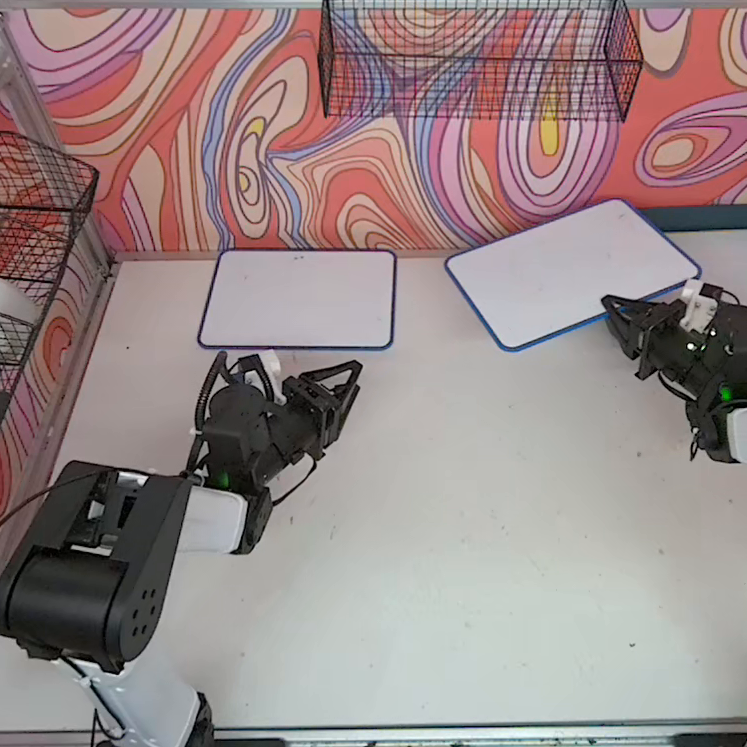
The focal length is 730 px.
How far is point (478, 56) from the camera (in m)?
1.01
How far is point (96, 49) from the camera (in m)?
0.98
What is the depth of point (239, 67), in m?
1.01
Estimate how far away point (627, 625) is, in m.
0.85
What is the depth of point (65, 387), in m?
1.11
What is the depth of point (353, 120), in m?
1.09
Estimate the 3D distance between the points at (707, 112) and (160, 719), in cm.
101.5
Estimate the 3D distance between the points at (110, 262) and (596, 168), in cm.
82.2
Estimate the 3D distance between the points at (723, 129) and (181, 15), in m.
0.79
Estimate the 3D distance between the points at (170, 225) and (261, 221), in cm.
15.0
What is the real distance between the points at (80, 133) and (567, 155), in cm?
72.6
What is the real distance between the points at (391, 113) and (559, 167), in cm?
27.8
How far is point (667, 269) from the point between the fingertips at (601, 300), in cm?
13.5
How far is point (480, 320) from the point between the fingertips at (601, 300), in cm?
16.0
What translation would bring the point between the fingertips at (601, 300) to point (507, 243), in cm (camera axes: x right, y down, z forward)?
-10.9, -8.7, 11.2
